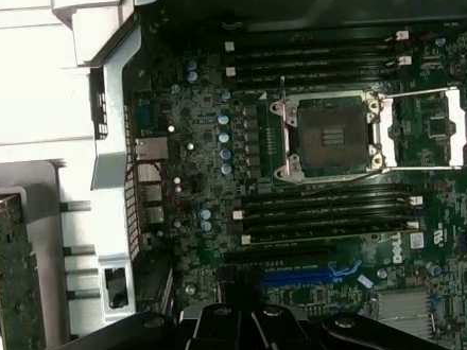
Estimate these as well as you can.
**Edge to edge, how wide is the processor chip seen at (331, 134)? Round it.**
Approximately 6 centimetres.

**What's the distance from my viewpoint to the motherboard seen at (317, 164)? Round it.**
Approximately 35 centimetres.

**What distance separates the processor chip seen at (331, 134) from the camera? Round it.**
Approximately 35 centimetres.

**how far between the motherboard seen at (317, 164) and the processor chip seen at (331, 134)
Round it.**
Approximately 3 centimetres.

